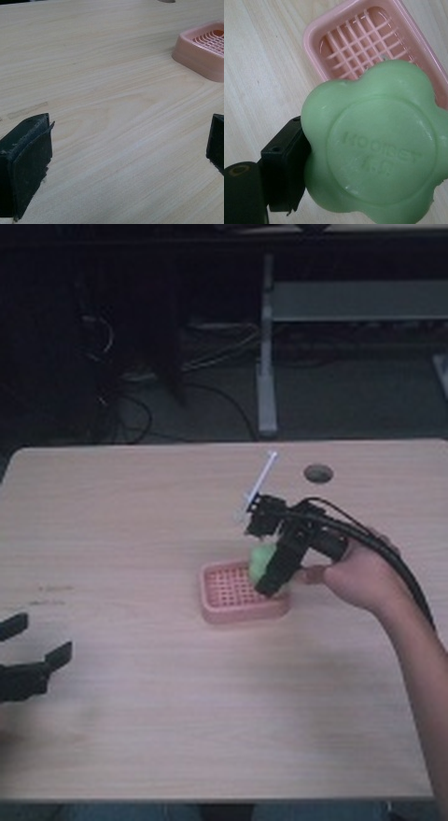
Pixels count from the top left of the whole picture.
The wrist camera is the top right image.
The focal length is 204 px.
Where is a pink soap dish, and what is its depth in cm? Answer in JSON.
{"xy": [381, 44], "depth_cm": 17.2}
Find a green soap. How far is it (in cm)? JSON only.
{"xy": [381, 144], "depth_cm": 6.9}
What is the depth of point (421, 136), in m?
0.068
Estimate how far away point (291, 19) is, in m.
0.189
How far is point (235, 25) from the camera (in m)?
0.189
